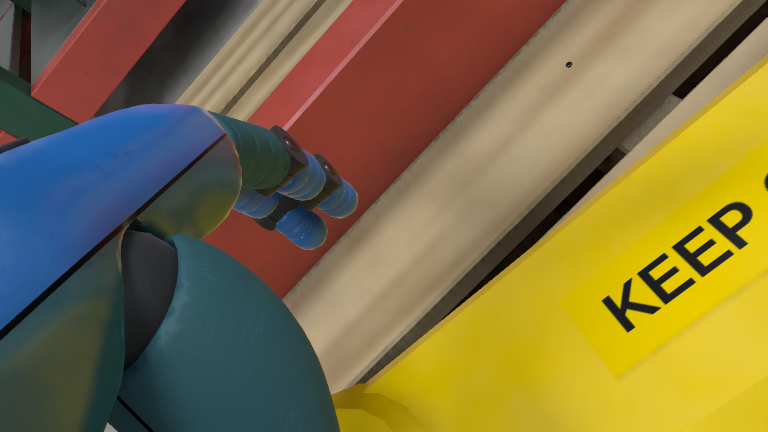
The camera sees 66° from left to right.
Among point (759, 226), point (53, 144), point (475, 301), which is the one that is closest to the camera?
point (53, 144)

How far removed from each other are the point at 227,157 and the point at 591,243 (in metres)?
0.152

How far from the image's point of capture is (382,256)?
37.6 cm

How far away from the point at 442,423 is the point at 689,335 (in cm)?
9.4

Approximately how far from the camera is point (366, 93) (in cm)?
35.3

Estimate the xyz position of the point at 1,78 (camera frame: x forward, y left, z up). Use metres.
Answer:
(0.890, 0.574, 0.206)

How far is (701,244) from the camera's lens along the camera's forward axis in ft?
0.649

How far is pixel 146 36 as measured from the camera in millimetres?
944

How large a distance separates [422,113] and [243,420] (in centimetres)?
31.1

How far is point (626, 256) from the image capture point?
21.2 cm

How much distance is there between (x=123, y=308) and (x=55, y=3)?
1.304 meters

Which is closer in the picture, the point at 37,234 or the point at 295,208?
the point at 37,234

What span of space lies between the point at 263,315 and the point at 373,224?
0.307 m

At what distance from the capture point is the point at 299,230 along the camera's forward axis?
0.214 m

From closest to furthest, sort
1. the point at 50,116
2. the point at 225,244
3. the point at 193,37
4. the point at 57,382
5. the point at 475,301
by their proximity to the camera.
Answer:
1. the point at 57,382
2. the point at 475,301
3. the point at 225,244
4. the point at 50,116
5. the point at 193,37

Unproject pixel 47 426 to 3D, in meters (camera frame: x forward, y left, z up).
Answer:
(0.062, 0.035, -0.022)

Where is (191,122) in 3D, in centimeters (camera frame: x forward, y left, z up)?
(11.9, 3.9, 1.9)

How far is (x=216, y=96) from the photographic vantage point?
2.123 ft

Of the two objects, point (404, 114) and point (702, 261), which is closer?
point (702, 261)

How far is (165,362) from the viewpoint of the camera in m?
0.079

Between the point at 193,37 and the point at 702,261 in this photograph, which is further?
the point at 193,37

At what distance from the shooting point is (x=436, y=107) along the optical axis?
379 mm
